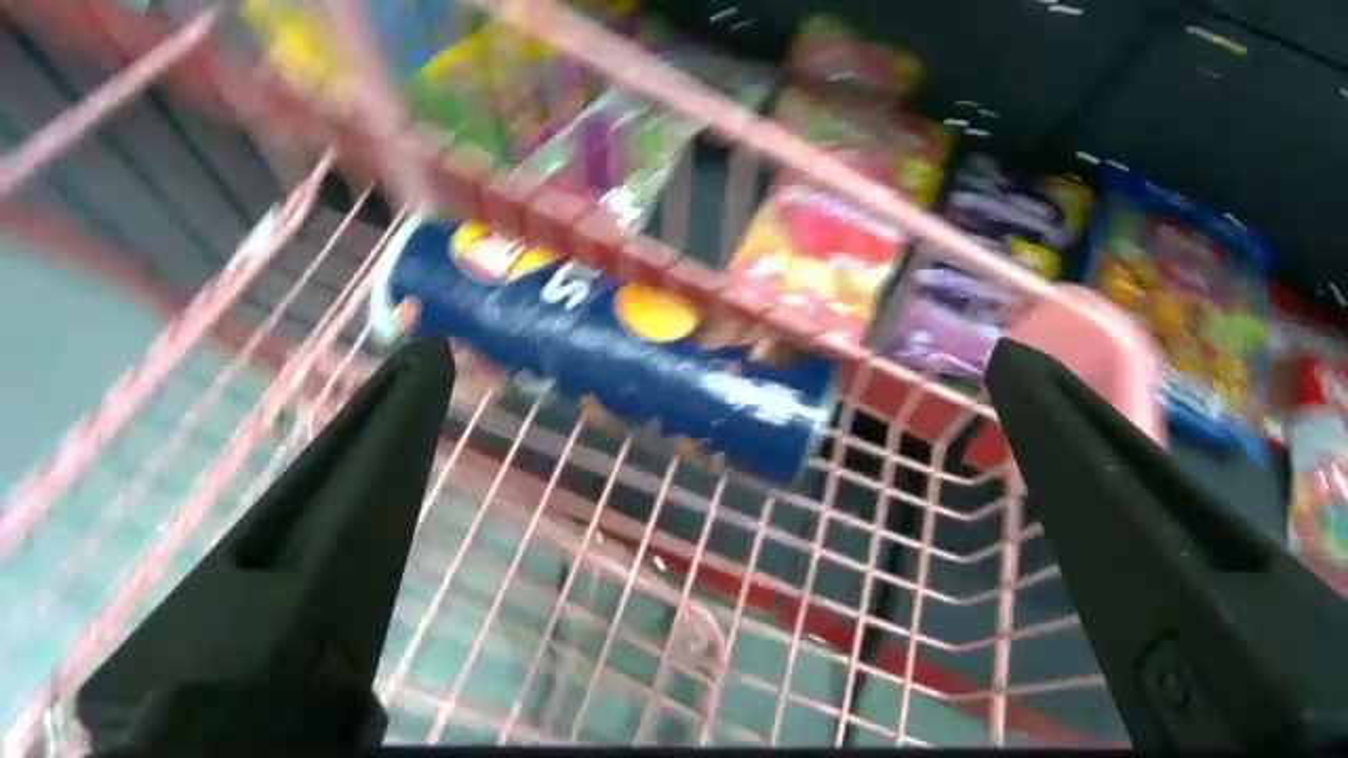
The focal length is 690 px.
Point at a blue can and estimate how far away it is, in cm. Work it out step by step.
Pixel: (597, 335)
Edge pixels: (581, 402), (623, 285)
Span in the image = √((623 - 581)² + (402 - 285)²) = 124 px
Physical span ≈ 5.6 cm
Distance from the camera = focal length · physical span / span in the image = 690 · 5.6 / 124 = 31.2 cm
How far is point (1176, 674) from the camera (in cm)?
7.9
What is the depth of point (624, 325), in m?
0.299
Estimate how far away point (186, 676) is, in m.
0.066
